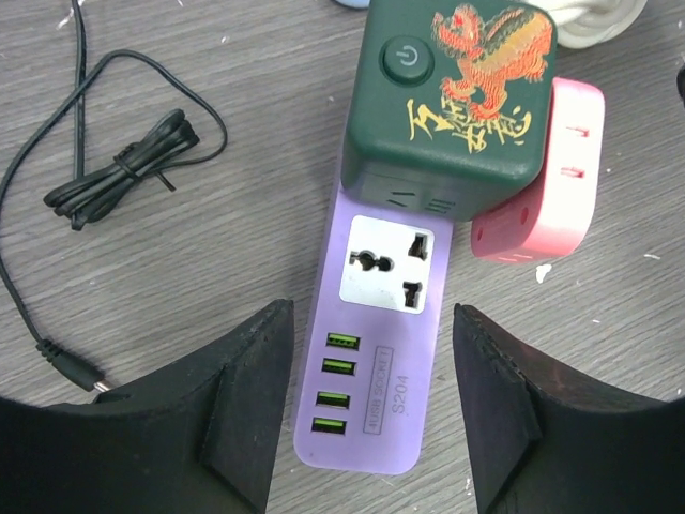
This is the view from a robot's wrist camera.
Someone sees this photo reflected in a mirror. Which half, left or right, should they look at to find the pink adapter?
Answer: Left
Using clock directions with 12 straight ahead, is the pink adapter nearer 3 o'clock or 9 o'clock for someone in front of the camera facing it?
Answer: 9 o'clock
